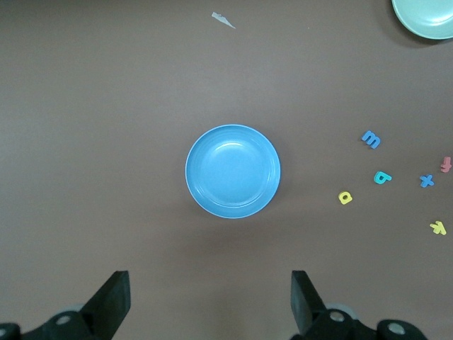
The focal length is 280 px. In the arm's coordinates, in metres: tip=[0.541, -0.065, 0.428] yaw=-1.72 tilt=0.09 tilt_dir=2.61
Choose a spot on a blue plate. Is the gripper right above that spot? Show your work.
Blue plate: at (233, 163)
Going straight down, the gripper lands at: (230, 167)
Error right in the picture: about 0.008 m
Error up in the picture: about 0.009 m
Picture right, in the arm's axes = (cos(yaw), sin(yaw)) = (cos(-1.72), sin(-1.72)) = (-0.149, -0.989)
Picture up, in the arm's axes = (-sin(yaw), cos(yaw)) = (0.989, -0.149)
Move = error right * picture right + error up * picture up = 0.008 * (-0.149, -0.989) + 0.009 * (0.989, -0.149) = (0.008, -0.009) m
Target = tip + move = (0.541, -0.065) + (0.008, -0.009) = (0.549, -0.074) m
Length of the move = sqrt(0.008^2 + (-0.009)^2) = 0.012 m
Lined up (within 0.02 m)? 0.012 < 0.02, so yes
